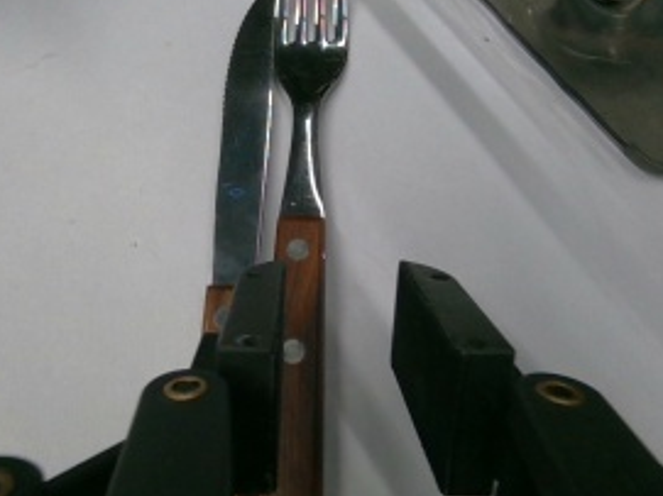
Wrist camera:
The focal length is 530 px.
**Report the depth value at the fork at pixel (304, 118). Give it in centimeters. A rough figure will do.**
16

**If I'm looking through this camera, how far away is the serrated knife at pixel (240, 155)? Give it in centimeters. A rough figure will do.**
16

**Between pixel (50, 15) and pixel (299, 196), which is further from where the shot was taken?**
pixel (50, 15)

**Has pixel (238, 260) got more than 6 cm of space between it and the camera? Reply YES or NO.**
YES.

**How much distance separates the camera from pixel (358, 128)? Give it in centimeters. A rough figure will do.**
16

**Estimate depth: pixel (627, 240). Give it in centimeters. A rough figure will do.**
15

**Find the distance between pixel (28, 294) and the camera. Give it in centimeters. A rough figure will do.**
15

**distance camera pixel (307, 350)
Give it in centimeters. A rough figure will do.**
12

